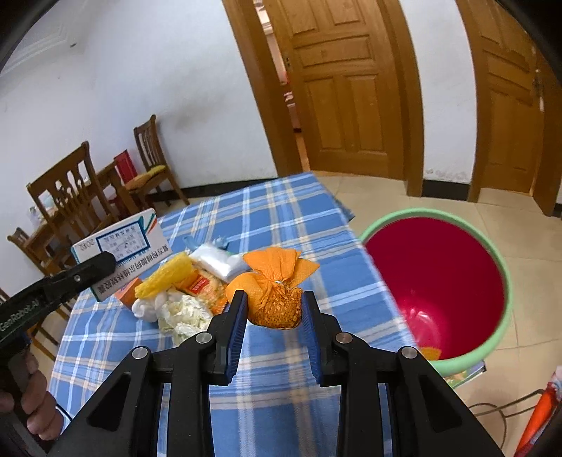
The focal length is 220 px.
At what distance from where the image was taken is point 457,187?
3.187ft

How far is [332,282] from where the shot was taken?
0.737 ft

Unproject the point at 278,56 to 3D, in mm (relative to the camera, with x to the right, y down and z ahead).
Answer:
(14, -1380, 1195)

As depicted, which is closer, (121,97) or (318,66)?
(318,66)

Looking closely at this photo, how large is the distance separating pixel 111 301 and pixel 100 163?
3052 mm

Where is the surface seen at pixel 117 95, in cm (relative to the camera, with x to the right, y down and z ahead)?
(-156.3, -143.7, 134.0)

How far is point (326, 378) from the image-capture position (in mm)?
65

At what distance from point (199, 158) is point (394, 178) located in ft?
5.059

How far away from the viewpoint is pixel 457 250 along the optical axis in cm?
26.2

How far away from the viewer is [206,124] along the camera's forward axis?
1400 millimetres

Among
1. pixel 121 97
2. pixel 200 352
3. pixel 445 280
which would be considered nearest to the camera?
pixel 200 352

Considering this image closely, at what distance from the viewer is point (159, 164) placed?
165.7cm

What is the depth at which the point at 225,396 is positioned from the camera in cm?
15.3

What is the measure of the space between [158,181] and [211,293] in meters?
1.744

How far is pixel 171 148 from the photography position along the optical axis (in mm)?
1662

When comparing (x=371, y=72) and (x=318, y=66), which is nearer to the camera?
(x=371, y=72)

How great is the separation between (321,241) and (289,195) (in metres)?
0.148
